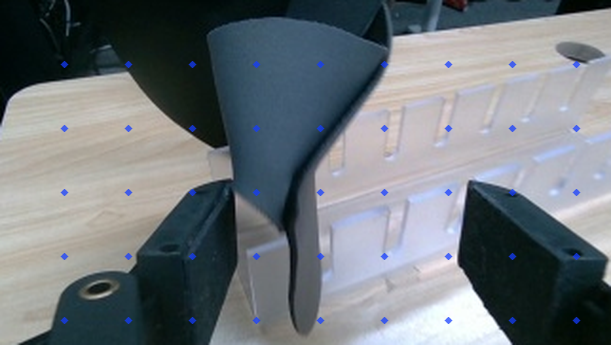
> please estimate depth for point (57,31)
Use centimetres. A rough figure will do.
136 cm.
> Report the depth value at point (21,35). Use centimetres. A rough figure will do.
110 cm.
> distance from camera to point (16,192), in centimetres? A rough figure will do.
27 cm.
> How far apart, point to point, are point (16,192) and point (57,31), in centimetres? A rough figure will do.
134 cm.
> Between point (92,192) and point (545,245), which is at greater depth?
Point (92,192).
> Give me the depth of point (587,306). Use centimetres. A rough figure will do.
7 cm.
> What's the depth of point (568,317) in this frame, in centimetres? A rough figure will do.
7 cm.
